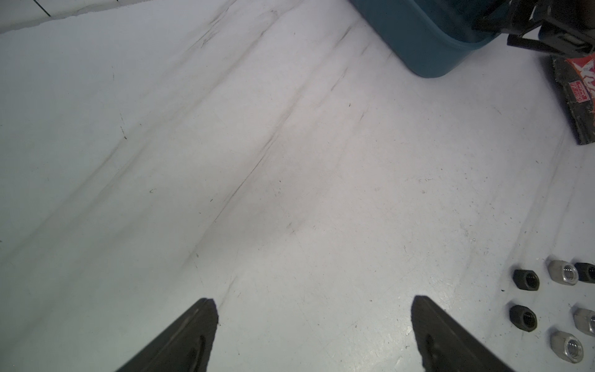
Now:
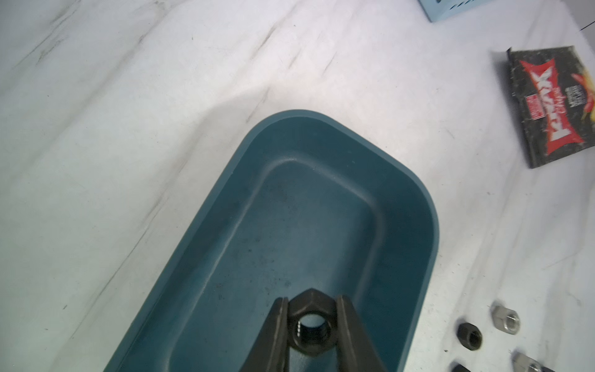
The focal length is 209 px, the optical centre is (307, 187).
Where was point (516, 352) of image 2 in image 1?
[576, 307]
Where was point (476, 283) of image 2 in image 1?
[529, 237]
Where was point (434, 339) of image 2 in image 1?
[490, 278]
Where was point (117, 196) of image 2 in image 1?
[245, 132]
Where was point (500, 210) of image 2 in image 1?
[549, 177]
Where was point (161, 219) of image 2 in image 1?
[273, 150]
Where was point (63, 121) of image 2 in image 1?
[215, 82]
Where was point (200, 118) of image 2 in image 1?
[299, 85]
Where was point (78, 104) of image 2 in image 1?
[224, 72]
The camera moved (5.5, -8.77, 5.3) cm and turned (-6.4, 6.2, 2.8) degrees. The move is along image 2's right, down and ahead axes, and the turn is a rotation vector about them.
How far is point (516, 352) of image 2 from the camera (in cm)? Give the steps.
Same point in image 1: (576, 307)
Lens distortion: small, but non-square pixels can throw off triangulation
Depth by eye ≈ 23.8 cm
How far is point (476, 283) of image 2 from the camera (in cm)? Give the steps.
Same point in image 1: (529, 237)
Lens distortion: small
Without the rotation = (529, 237) rotated by (6.4, -6.2, -2.8) degrees = (484, 200)
Disparity in y = 200 - 283 = -83 px
Pixels from centre = 200 - 187 = 13 px
Depth = (focal length · move down - pixels from centre · move ahead) / disparity = (209 · (-8.77) - 13 · 5.3) / (-83) = (-1832.93 - 68.9) / (-83) = -1901.83 / (-83) = 22.9 cm
